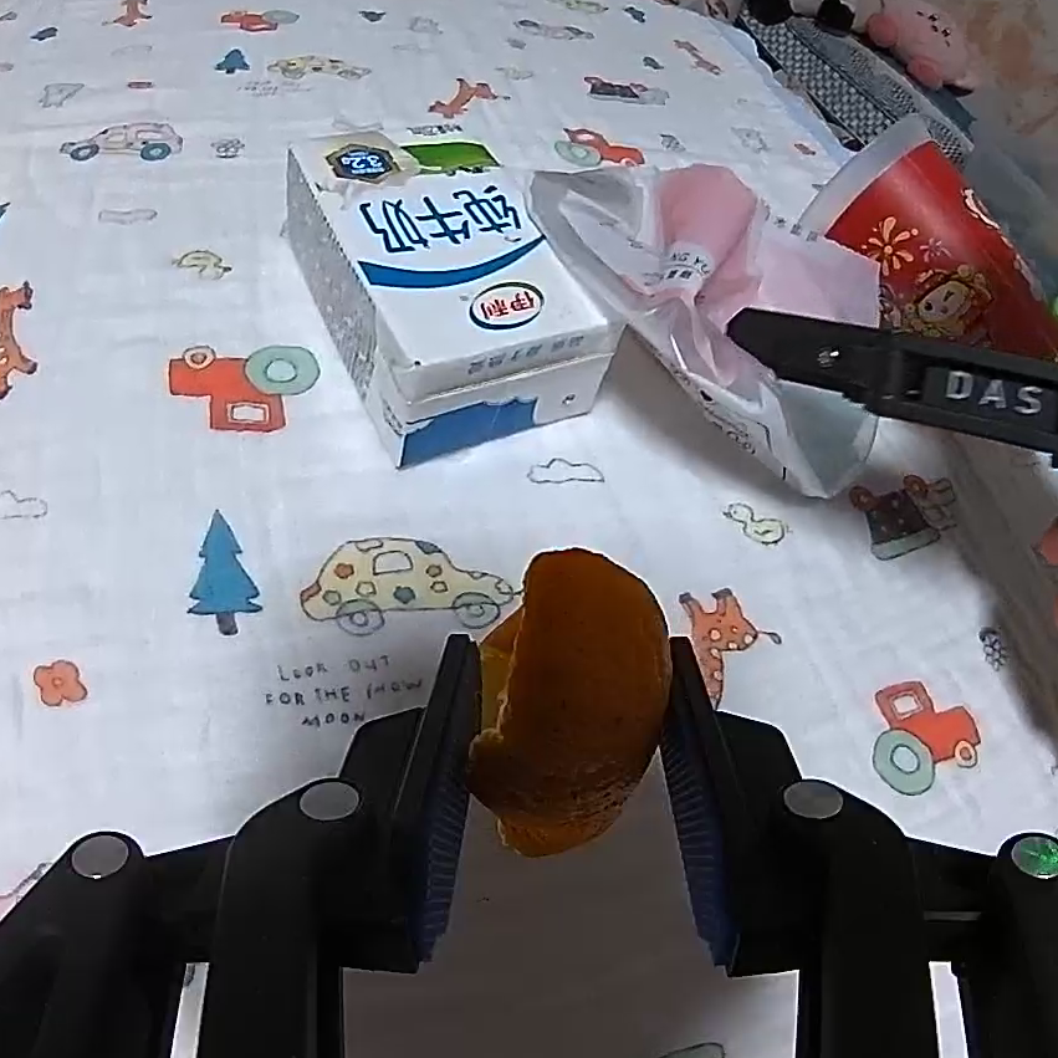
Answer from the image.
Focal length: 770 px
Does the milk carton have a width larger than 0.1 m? No
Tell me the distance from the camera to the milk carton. Around 0.186 m
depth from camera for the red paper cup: Around 0.271 m
